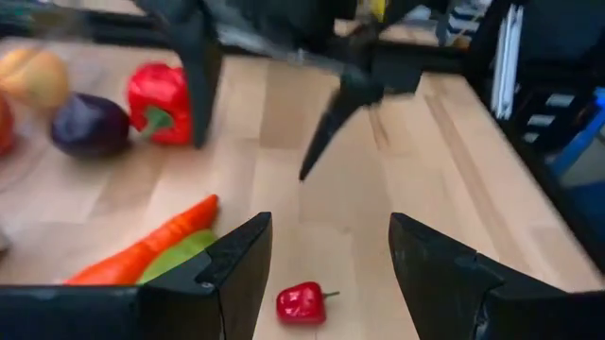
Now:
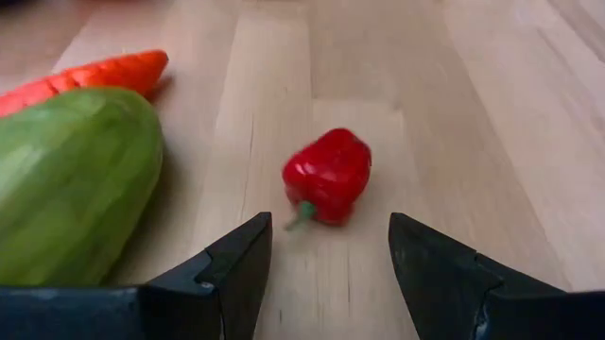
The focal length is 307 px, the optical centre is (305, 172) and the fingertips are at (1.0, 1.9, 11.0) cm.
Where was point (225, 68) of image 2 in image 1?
[250, 200]
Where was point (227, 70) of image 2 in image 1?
[251, 202]
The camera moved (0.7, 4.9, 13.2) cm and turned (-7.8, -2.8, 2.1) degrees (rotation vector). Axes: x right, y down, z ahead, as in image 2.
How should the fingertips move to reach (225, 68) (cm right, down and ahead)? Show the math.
In image 1: (250, 200)
Lens distortion: small
Corrected for the turn = (250, 200) rotated by (7.8, 2.8, -2.1) degrees = (266, 160)
Disparity in y = 160 − 68 = 92 px
Pixels from centre = 160 − 172 = -12 px
Depth = (focal length × move down − pixels from centre × move ahead) / disparity = (307 × 4.9 − (-12) × 13.2) / 92 = (1504.3 − (-158.4)) / 92 = 1662.7 / 92 = 18.1 cm
Right of the camera = (x − centre x) × depth / focal length = (225 − 305) × 18.1 / 307 = -4.7 cm
Down from the camera = (y − centre y) × depth / focal length = (68 − 172) × 18.1 / 307 = -6.1 cm
Offset = (right, down, depth) − fingertips = (-4.7, -6.1, 18.1) − (1.0, 1.9, 11.0) = (-5.7, -8.0, 7.1) cm
Between the fingers? no
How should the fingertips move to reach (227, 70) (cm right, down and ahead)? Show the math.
In image 1: (251, 202)
Lens distortion: small
Corrected for the turn = (251, 202) rotated by (7.8, 2.8, -2.1) degrees = (267, 162)
Disparity in y = 162 − 70 = 92 px
Pixels from centre = 162 − 172 = -10 px
Depth = (focal length × move down − pixels from centre × move ahead) / disparity = (307 × 4.9 − (-10) × 13.2) / 92 = (1504.3 − (-132)) / 92 = 1636.3 / 92 = 17.8 cm
Right of the camera = (x − centre x) × depth / focal length = (227 − 305) × 17.8 / 307 = -4.5 cm
Down from the camera = (y − centre y) × depth / focal length = (70 − 172) × 17.8 / 307 = -5.9 cm
Offset = (right, down, depth) − fingertips = (-4.5, -5.9, 17.8) − (1.0, 1.9, 11.0) = (-5.5, -7.8, 6.8) cm
Between the fingers? no
